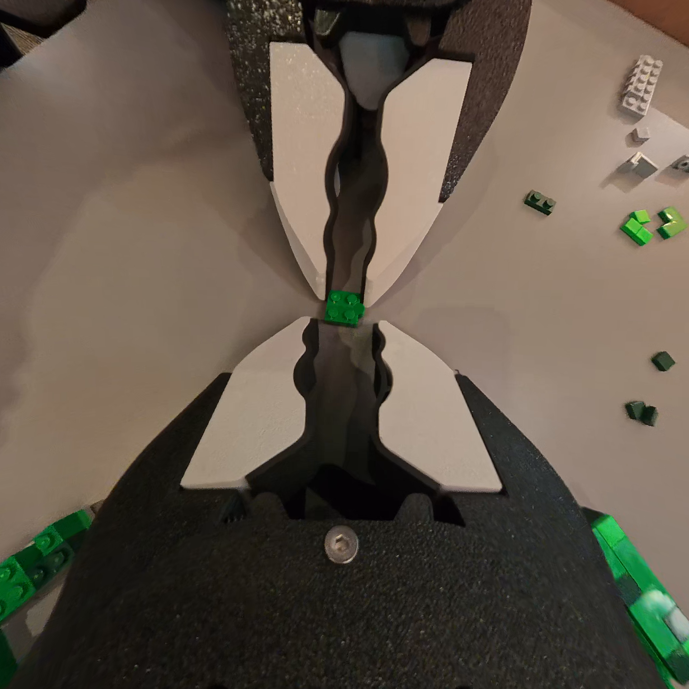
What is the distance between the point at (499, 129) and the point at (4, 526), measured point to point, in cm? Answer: 32.4 cm.
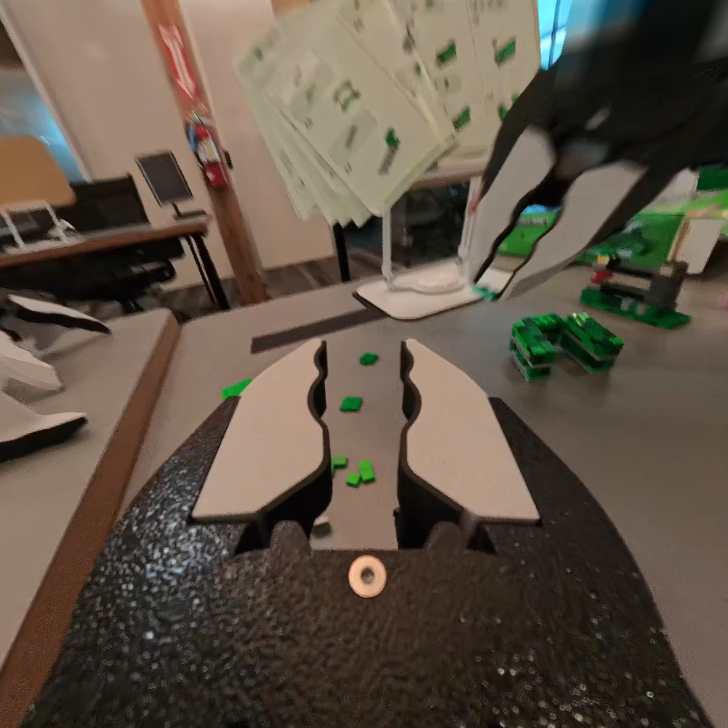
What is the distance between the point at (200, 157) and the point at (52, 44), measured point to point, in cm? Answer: 191.4 cm.
